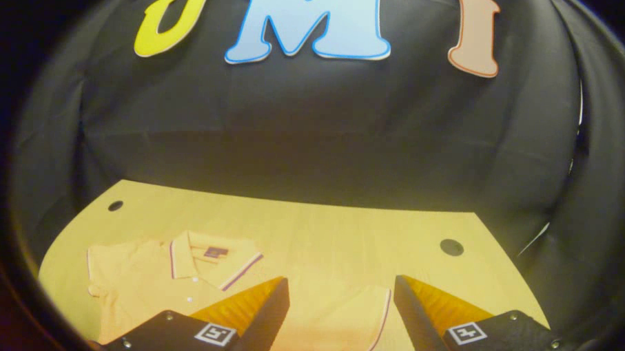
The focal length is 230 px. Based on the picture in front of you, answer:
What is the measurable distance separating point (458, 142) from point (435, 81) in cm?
16.8

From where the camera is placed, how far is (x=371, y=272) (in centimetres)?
30.3

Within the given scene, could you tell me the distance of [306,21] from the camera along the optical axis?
14.21 inches

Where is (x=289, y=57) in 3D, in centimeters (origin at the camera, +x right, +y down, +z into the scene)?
(-5.7, -27.9, 40.0)

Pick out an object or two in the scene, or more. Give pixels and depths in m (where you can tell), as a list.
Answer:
- collar [204,256]: 0.311 m
- shirt [142,277]
- table [328,221]: 0.431 m

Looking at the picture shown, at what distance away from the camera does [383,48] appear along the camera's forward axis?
0.361m

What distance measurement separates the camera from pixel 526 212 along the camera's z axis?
0.420 m

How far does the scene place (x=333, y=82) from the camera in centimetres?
41.0

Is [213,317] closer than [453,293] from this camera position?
Yes

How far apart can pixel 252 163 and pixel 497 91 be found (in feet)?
1.998

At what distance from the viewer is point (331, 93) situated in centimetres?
42.0

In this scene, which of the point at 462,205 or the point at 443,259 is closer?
the point at 443,259

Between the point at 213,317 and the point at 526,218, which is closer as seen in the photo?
the point at 213,317

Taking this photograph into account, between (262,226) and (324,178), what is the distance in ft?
0.600

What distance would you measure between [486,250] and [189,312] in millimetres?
531

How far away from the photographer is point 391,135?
440 mm

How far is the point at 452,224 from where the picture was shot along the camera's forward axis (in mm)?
411

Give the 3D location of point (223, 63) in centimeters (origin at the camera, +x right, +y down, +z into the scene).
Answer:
(-21.4, -29.1, 42.1)
